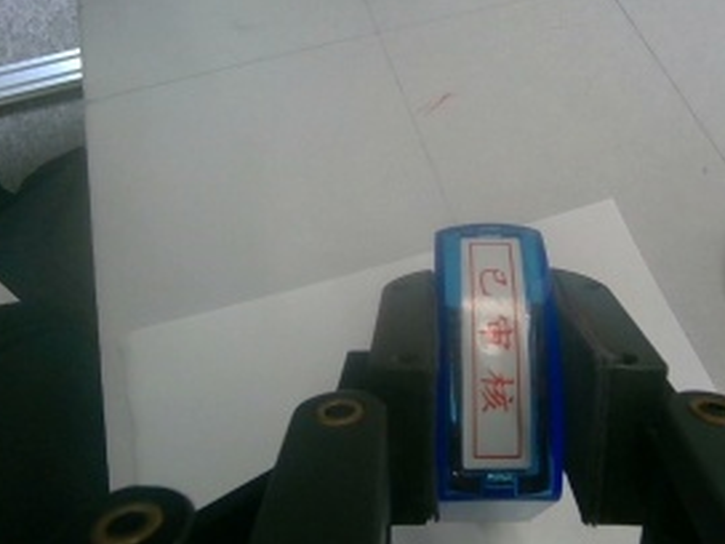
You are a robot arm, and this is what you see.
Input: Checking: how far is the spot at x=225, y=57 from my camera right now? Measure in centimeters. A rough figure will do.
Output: 22 cm
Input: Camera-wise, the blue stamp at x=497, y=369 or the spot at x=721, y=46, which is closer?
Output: the blue stamp at x=497, y=369
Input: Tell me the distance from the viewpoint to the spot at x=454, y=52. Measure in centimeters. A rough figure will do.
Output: 21 cm
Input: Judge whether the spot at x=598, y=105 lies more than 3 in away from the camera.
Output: yes
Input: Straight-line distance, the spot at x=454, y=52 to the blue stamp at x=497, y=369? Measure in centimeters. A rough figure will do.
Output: 16 cm
